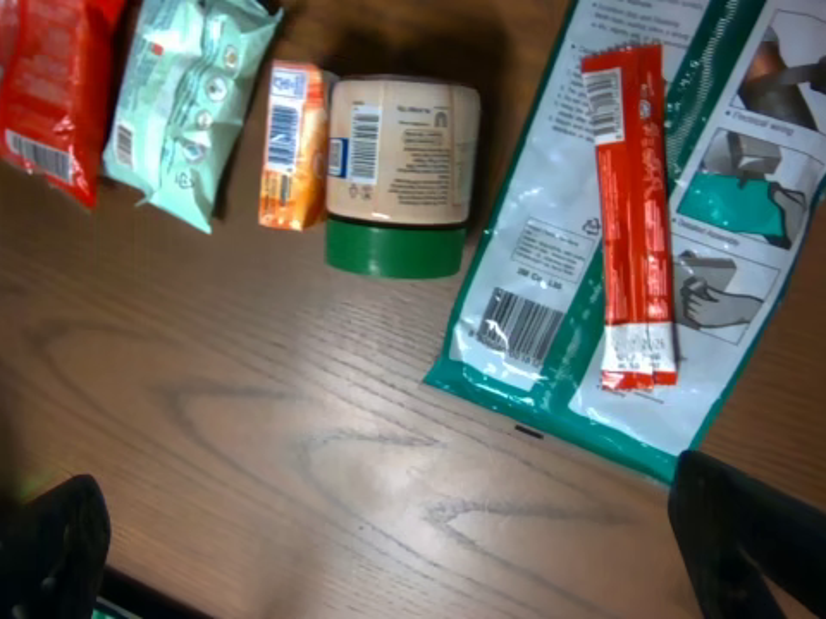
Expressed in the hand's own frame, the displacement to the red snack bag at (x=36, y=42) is 18.7 cm left, 7.7 cm up and 26.4 cm forward.
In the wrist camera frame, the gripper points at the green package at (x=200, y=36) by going up.
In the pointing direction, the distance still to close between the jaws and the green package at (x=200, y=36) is 24.2 cm.
